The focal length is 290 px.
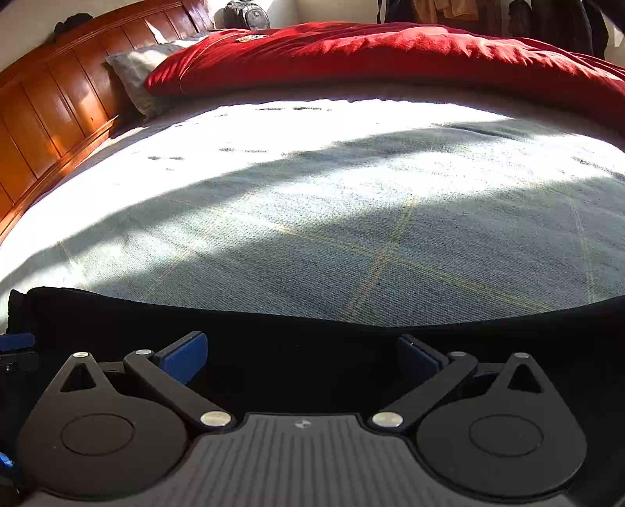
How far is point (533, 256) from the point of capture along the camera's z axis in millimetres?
164

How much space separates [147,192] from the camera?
369 millimetres

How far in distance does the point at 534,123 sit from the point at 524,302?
35.6cm

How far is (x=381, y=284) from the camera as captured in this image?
18.2 centimetres

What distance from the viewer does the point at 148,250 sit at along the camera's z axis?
0.271 metres

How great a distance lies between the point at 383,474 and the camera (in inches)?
1.60

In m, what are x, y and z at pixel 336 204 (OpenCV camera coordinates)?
(0.028, -0.055, 0.248)

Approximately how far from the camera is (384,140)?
317 millimetres

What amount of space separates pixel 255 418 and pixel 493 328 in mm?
131

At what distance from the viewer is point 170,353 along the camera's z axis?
0.320ft

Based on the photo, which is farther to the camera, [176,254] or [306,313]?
[176,254]

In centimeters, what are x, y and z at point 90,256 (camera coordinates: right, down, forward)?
(-27.1, -1.6, 29.7)

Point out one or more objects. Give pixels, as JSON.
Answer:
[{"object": "orange-brown wooden headboard", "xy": [59, 105]}]

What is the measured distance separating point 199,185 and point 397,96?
0.358 meters

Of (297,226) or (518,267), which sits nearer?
(518,267)

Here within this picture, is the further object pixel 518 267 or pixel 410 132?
pixel 410 132

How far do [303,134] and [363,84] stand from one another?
9.86 inches

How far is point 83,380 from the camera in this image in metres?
0.068
